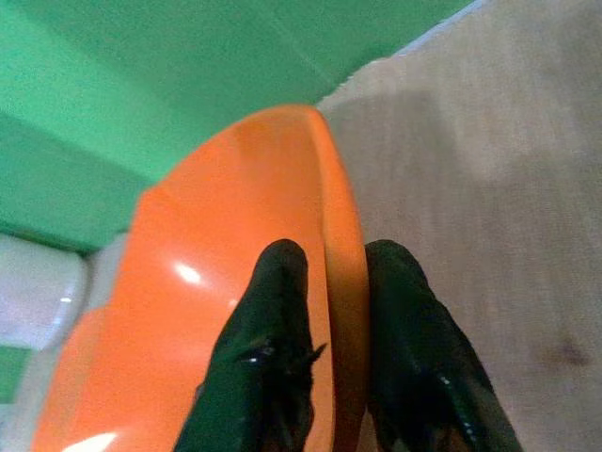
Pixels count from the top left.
| depth of the spot at (491, 153) (cm) | 14.1 |
| the spot at (471, 278) camera depth (cm) | 12.9 |
| farther from camera (the spot at (547, 435) vs the spot at (486, 176)) | spot at (486, 176) |
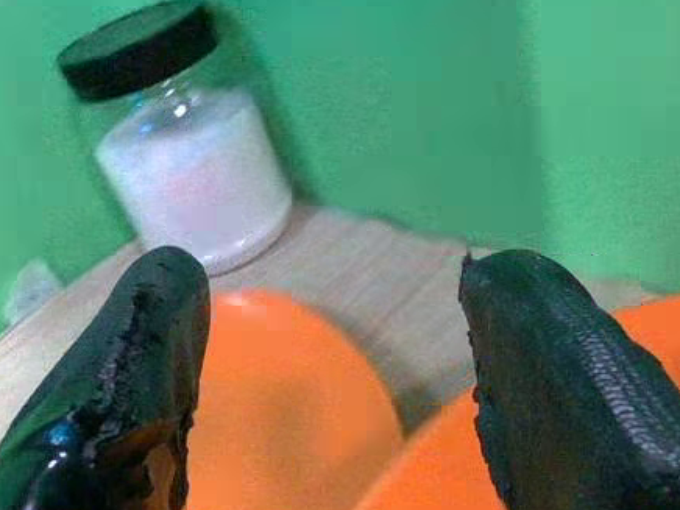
| depth of the spot at (619, 418) (cm) | 6.4 |
| the spot at (596, 393) camera depth (cm) | 6.7 |
| farther from camera (the spot at (138, 490) vs the spot at (432, 320)) | spot at (432, 320) |
